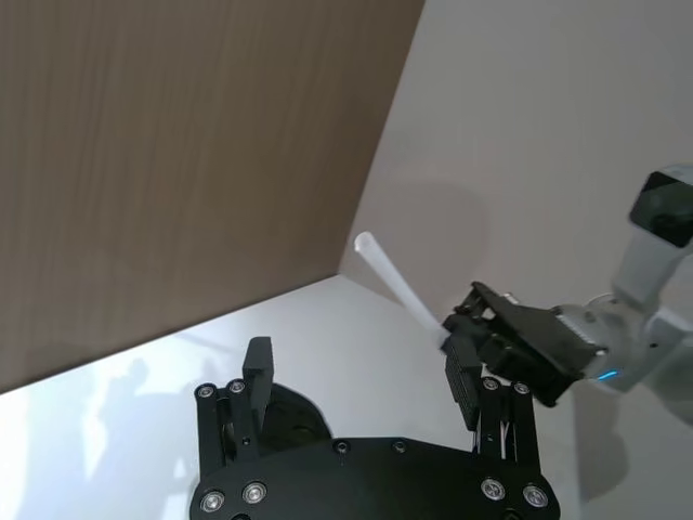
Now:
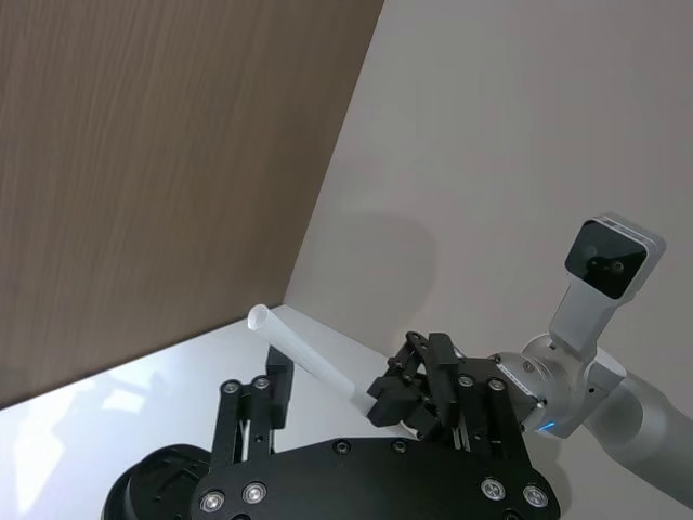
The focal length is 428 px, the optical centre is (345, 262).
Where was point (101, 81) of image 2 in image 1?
[216, 51]
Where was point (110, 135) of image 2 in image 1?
[224, 102]
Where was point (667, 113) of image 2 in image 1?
out of view
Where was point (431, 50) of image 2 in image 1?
out of view
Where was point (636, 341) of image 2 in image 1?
out of view
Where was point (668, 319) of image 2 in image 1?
out of view
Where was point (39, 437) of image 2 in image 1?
[180, 367]
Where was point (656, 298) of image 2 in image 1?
out of view
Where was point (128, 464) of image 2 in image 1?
hidden
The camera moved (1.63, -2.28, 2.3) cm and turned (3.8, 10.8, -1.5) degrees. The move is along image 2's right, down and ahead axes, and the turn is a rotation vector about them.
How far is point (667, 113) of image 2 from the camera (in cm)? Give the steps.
Match in image 1: out of view, so can't triangulate
Depth by eye: about 59.7 cm
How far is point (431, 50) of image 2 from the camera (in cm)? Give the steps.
Match in image 1: out of view, so can't triangulate
Depth by eye: about 70.8 cm
